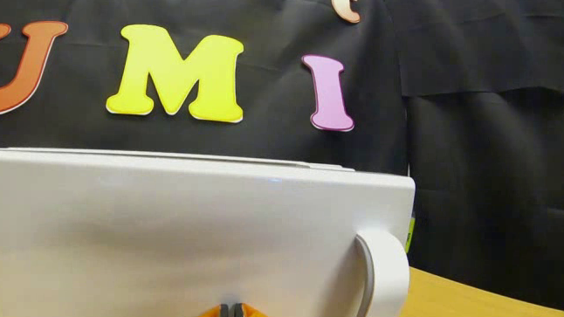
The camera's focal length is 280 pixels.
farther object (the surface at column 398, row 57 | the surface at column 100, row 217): The surface at column 398, row 57.
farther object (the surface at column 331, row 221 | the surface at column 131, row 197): The surface at column 331, row 221.
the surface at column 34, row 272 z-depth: 89 mm.
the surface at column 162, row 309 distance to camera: 114 mm.
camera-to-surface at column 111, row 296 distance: 105 mm.
